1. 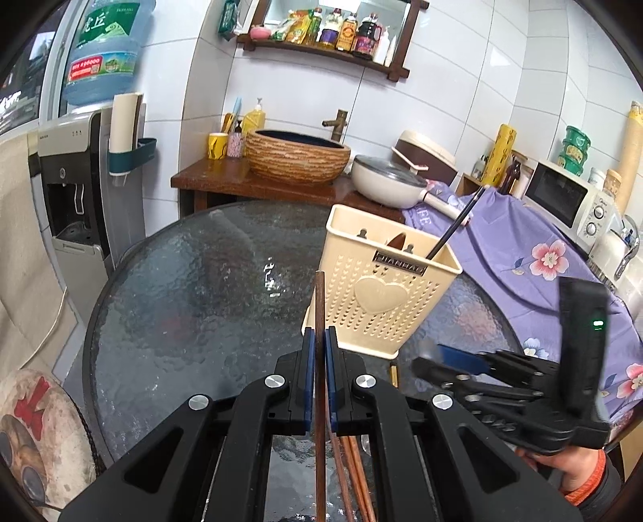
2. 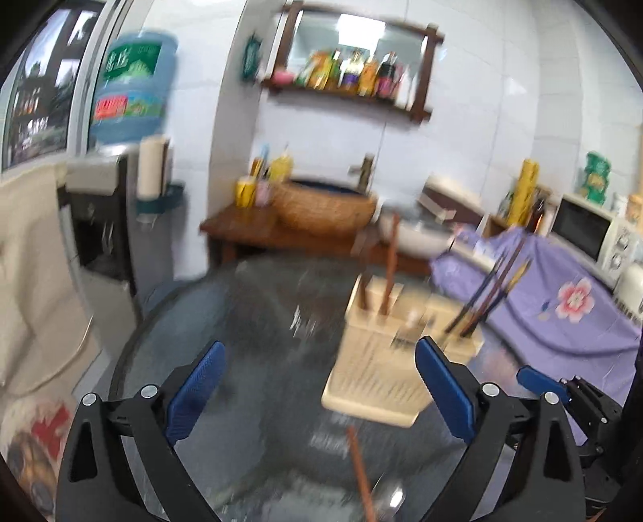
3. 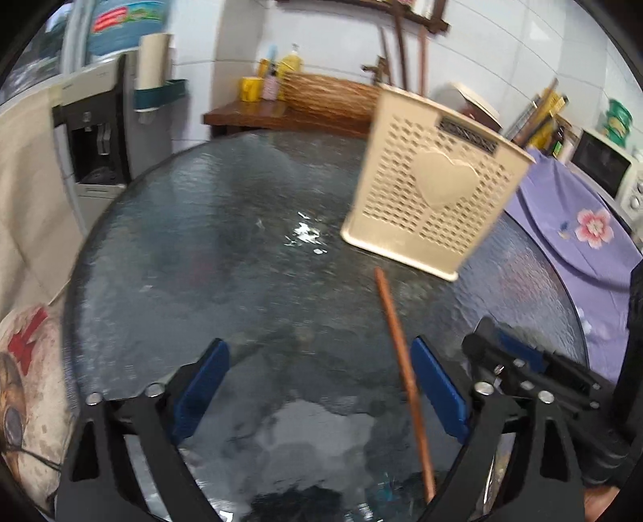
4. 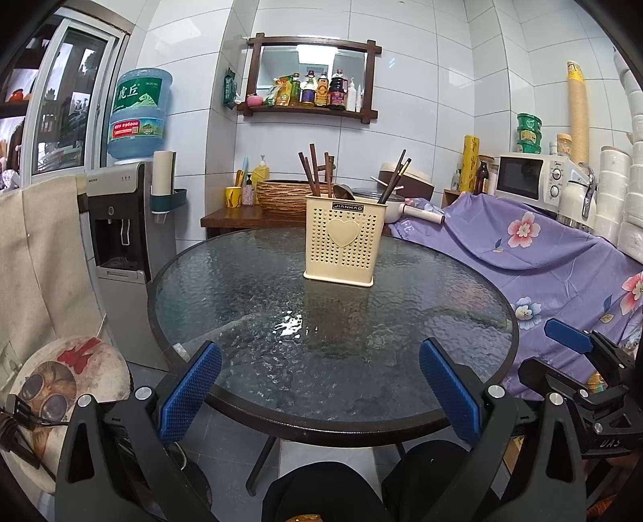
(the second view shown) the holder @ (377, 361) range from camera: 23.3 centimeters
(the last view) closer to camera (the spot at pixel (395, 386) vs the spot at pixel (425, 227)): the spot at pixel (395, 386)
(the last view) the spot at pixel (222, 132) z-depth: 100.2 centimeters
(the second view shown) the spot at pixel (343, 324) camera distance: 44.9 centimeters
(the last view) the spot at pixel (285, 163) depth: 129.2 centimeters
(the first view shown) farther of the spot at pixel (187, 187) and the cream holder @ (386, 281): the spot at pixel (187, 187)
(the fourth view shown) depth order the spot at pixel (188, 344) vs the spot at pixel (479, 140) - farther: the spot at pixel (479, 140)
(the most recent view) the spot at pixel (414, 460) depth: 30.4 centimeters
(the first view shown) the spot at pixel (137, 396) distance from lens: 17.8 centimeters
